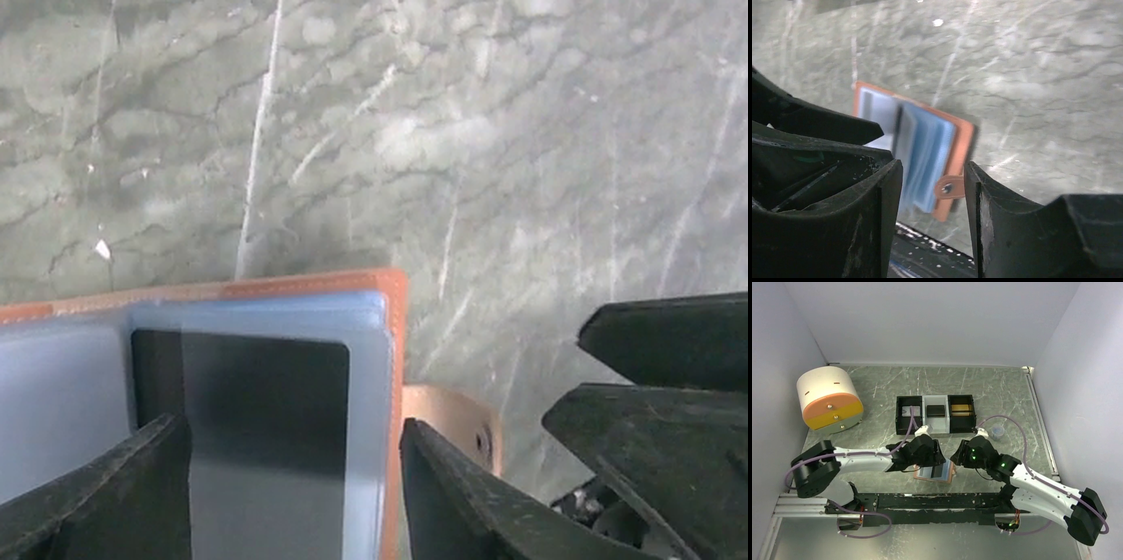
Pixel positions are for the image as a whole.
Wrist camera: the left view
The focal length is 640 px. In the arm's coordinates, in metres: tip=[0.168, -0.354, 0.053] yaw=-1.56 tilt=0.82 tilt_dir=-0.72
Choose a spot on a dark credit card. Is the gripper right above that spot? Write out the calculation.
Dark credit card: at (272, 450)
Going straight down, the gripper lands at: (324, 437)
Gap right in the image ≈ -0.010 m
Gap up in the image ≈ -0.004 m
Image right, in the arm's axes = (cos(yaw), sin(yaw)) = (cos(-1.56), sin(-1.56)) = (0.011, -1.000)
Image up, in the arm's axes = (-sin(yaw), cos(yaw)) = (1.000, 0.011)
Move = gap right · image right + gap up · image up = -0.010 · (0.011, -1.000) + (-0.004) · (1.000, 0.011) = (-0.004, 0.010) m
Goal = tip + move = (0.168, -0.354) + (-0.004, 0.010) = (0.164, -0.344) m
Distance to move = √((-0.004)² + 0.010²) = 0.011 m
Lined up (within 0.02 m)? 0.011 < 0.02, so yes
